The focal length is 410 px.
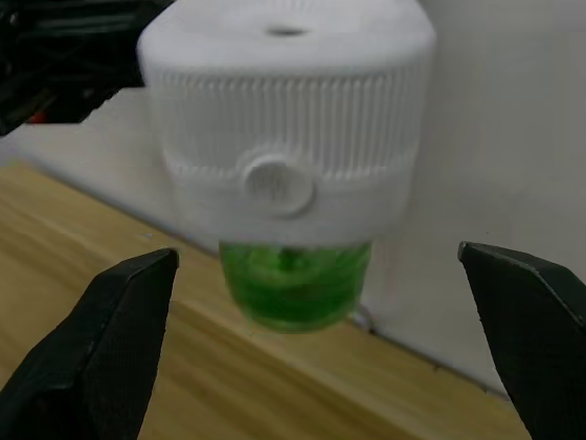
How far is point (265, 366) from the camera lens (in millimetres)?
320

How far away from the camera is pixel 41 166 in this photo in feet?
1.843

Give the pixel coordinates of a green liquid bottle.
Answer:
(295, 281)

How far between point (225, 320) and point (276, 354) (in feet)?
0.185

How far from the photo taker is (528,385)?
2.87 inches

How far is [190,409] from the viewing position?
30.0 centimetres

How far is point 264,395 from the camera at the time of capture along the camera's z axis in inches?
11.97

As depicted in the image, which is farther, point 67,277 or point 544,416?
point 67,277

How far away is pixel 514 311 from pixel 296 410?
0.250 m

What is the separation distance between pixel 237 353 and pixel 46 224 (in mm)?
297

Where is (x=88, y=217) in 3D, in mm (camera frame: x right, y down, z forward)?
(-238, -2, 471)

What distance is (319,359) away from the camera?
32.2 centimetres

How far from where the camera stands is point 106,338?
0.209 feet

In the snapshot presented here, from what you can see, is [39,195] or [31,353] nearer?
[31,353]

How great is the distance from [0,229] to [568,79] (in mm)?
554

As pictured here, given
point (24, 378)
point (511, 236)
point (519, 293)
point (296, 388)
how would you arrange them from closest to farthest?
1. point (24, 378)
2. point (519, 293)
3. point (511, 236)
4. point (296, 388)

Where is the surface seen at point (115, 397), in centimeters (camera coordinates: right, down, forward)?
(-2.9, 2.9, 6.5)

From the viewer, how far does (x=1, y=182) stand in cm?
54.5
